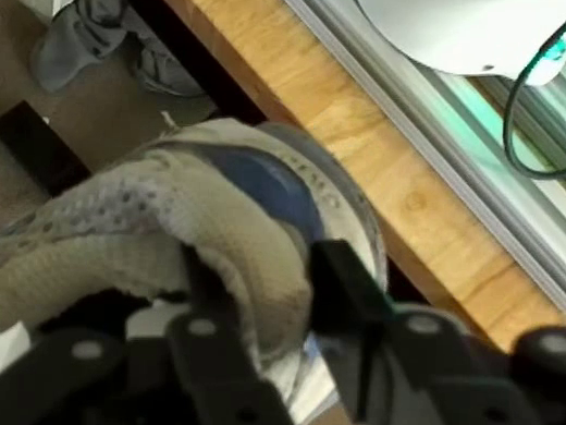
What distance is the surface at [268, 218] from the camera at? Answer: ~0.162m
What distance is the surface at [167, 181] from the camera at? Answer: ~0.158m
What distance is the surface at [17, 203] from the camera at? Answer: ~1.293m
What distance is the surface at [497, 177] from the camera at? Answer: ~0.527m
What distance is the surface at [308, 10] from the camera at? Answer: ~0.535m
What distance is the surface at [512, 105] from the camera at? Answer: ~0.516m
